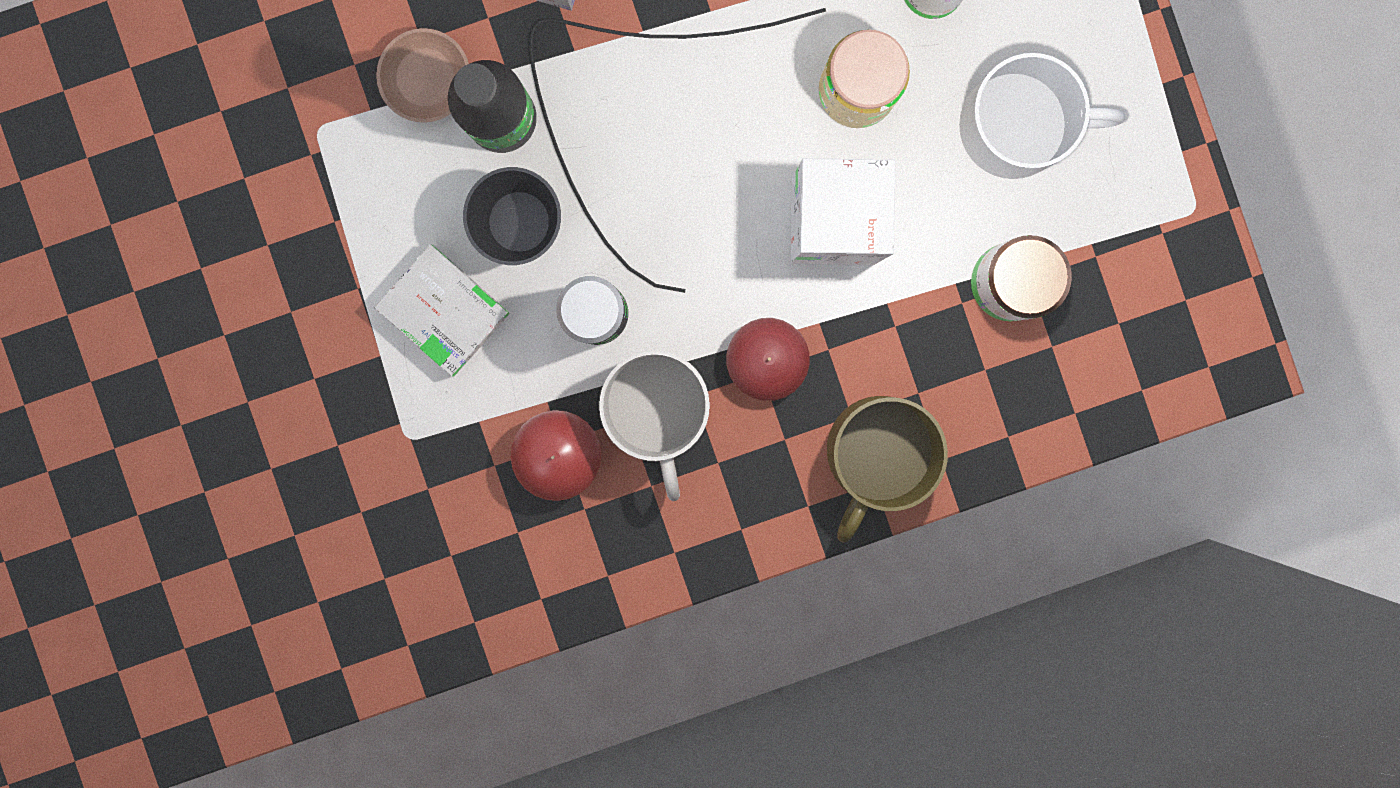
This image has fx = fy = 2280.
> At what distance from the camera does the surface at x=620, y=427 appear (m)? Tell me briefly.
1.92 m.
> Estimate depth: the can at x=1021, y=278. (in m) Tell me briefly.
The depth is 1.80 m.
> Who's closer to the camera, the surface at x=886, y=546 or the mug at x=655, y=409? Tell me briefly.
The mug at x=655, y=409 is in front.
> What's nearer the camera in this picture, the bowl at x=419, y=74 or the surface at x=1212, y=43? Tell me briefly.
Pretty sure it's the bowl at x=419, y=74.
